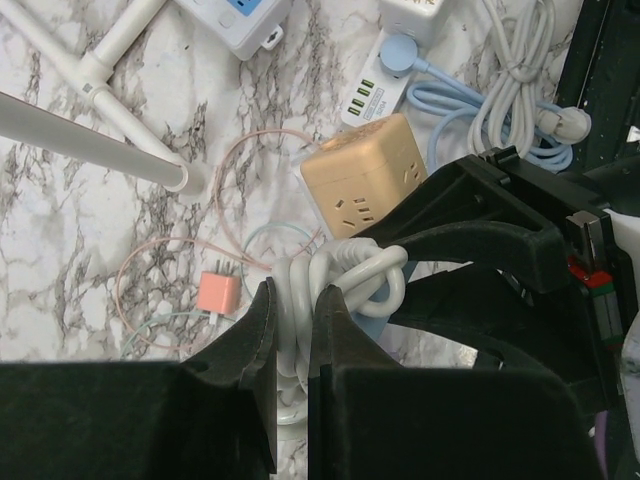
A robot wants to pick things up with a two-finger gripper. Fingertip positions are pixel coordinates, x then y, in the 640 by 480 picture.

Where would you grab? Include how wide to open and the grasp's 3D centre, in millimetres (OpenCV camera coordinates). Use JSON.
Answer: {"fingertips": [[205, 319], [225, 257]], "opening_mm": 77, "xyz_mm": [-126, 52, 458]}

